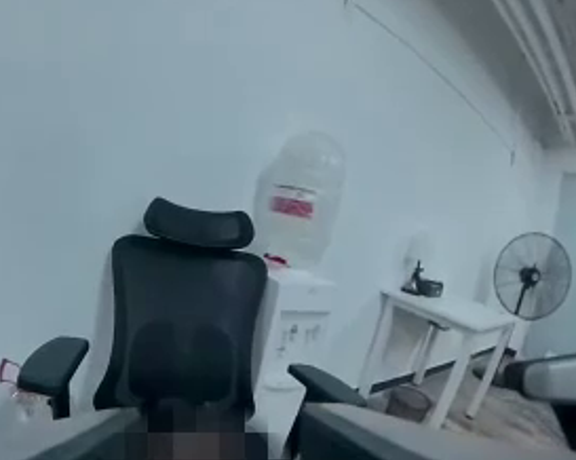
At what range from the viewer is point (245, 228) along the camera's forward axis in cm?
105.7

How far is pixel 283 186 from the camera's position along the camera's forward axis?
1.19 metres

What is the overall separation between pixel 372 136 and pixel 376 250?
2.031 feet

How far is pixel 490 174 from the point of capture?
2.70 metres

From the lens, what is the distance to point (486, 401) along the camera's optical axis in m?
2.35

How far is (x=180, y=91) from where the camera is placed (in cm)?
102.6

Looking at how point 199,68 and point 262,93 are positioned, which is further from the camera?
point 262,93

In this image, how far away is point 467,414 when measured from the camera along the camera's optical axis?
207.2 cm

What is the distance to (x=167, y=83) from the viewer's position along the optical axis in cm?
99.4

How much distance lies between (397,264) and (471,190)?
1082mm

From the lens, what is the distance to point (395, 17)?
167.4 centimetres

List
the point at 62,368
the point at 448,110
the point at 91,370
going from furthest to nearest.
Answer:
the point at 448,110 → the point at 91,370 → the point at 62,368

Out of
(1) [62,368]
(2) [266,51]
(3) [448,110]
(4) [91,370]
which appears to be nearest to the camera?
(1) [62,368]

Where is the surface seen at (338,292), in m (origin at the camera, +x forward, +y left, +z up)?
(1.679, -0.271, -0.325)

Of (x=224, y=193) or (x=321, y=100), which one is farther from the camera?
(x=321, y=100)

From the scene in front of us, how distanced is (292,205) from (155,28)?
796mm

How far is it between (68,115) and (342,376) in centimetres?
193.4

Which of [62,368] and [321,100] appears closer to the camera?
[62,368]

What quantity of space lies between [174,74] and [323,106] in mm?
694

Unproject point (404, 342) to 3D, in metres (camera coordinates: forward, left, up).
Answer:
(2.207, -0.849, -0.790)

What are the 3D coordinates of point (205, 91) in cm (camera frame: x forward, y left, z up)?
(108.3, 28.3, 50.9)

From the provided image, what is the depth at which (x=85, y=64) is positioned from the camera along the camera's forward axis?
0.82 m

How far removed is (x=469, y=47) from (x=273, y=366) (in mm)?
2687
